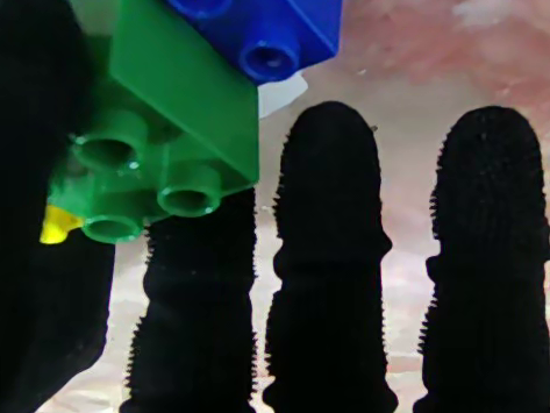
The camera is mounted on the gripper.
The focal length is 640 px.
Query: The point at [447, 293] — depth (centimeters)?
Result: 11.6 cm
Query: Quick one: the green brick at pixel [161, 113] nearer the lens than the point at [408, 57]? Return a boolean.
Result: True
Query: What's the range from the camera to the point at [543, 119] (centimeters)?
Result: 14.8 cm
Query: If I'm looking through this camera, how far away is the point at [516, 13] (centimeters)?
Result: 12.1 cm
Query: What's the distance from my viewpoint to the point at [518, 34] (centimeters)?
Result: 12.5 cm
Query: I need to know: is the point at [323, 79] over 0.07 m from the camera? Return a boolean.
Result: True
